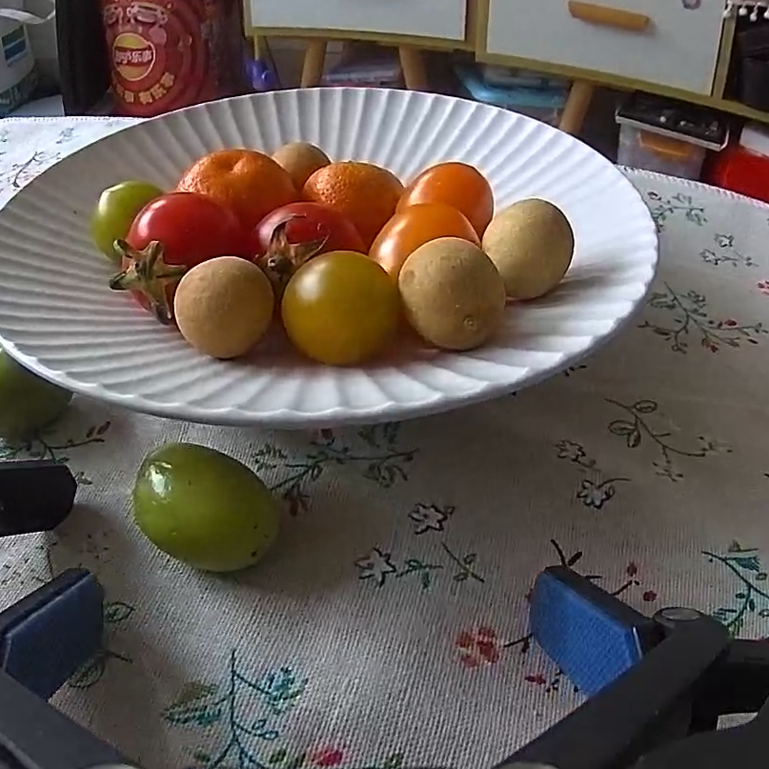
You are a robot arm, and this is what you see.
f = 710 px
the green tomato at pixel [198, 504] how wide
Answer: ~3.4 centimetres
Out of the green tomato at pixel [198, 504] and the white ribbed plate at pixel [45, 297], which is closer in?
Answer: The green tomato
